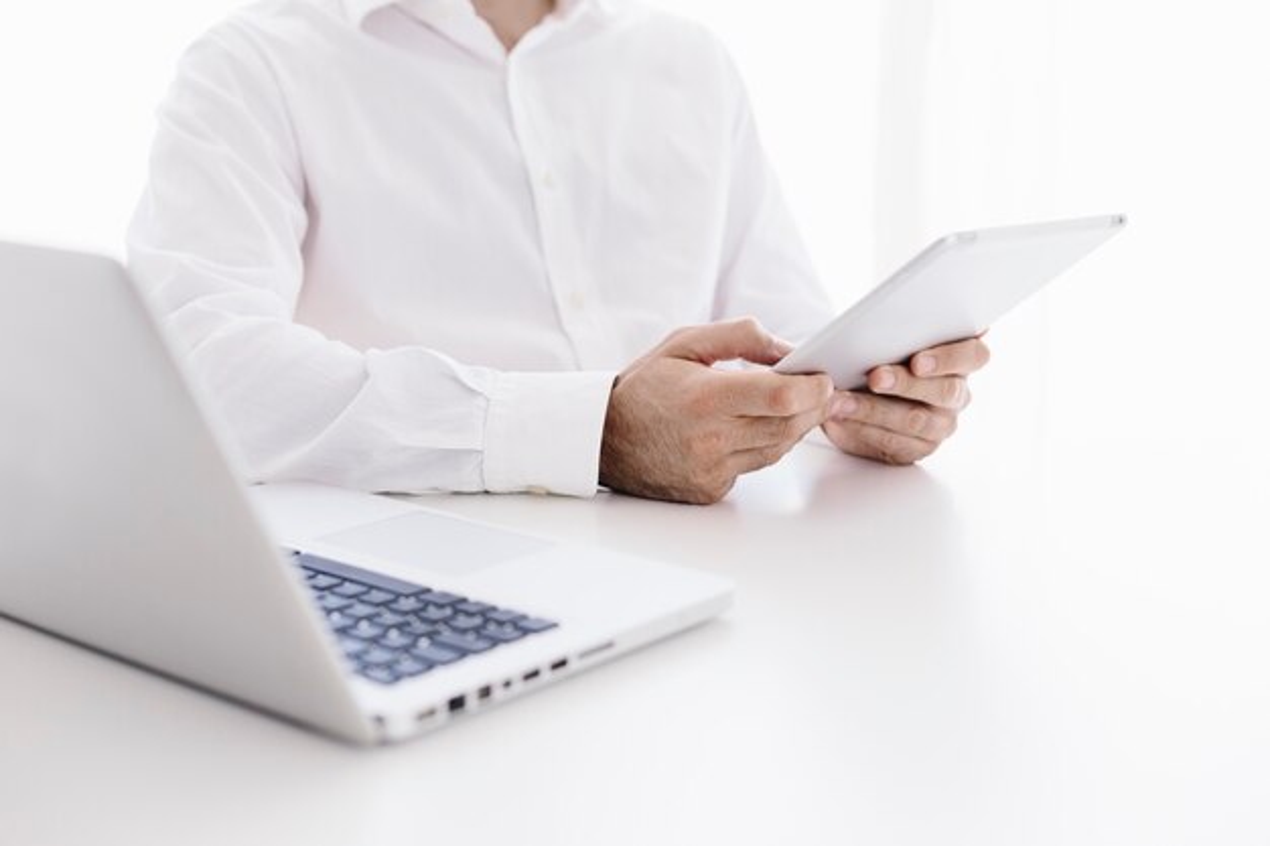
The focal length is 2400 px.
### Which one's further back, the shirt cuff or the keyboard key at (360, 575)?
shirt cuff

### Which one's further back, point (122, 309) or the white tablet?
white tablet

### Which one's further back, point (506, 120) or the laptop keyboard?
point (506, 120)

### Guess how far point (901, 715) is from the lens. Give it in cm. Leave out the unit.
126

### Where along the depth axis is point (25, 621), counting from the camera? Give it in cm. Leave out the unit.
135

